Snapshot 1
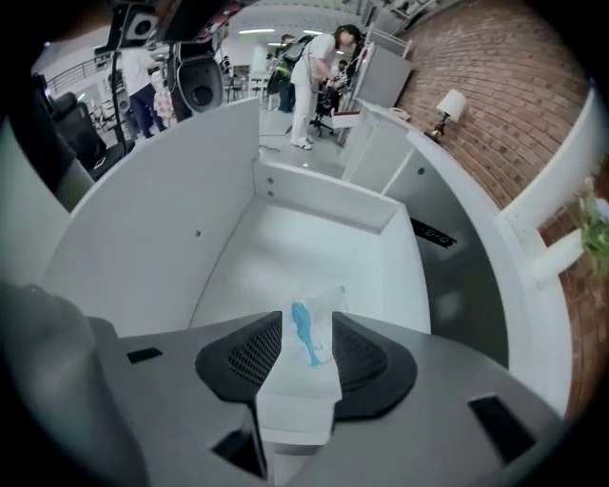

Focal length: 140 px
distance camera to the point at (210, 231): 178 mm.
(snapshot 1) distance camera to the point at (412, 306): 160 mm.
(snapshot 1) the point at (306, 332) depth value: 179 mm.
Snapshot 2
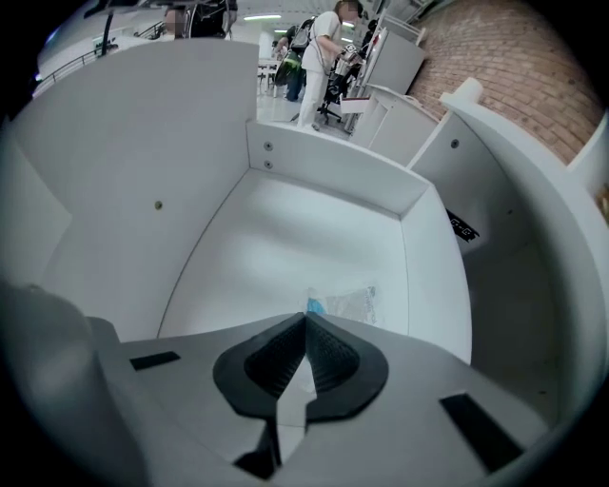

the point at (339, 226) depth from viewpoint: 199 mm.
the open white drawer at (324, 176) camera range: 206 mm.
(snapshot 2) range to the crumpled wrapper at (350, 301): 154 mm.
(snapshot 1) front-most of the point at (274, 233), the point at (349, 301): The point at (349, 301).
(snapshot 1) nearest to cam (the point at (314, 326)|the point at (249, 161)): The point at (314, 326).
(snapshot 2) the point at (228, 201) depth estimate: 188 mm.
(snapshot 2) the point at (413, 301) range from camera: 151 mm.
